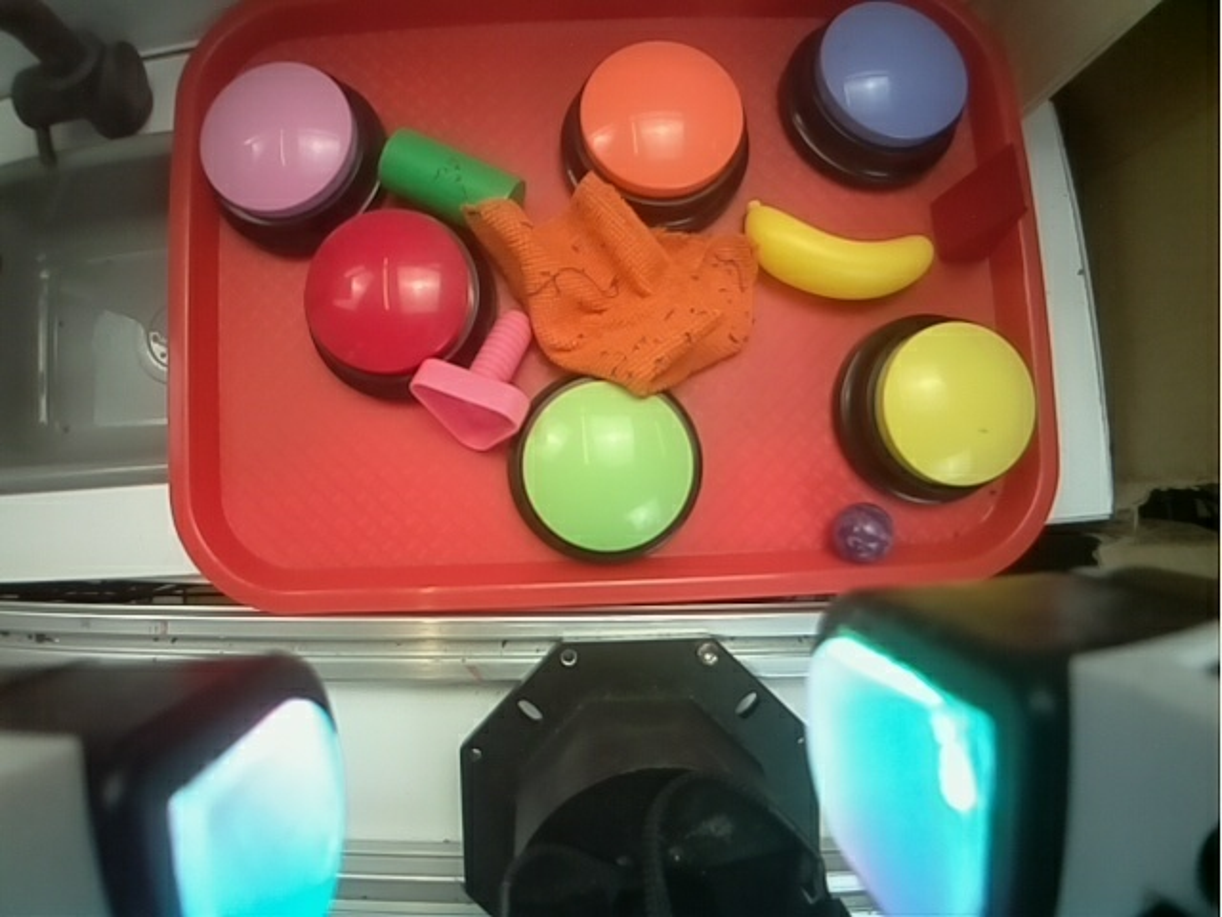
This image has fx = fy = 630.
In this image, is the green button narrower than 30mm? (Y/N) N
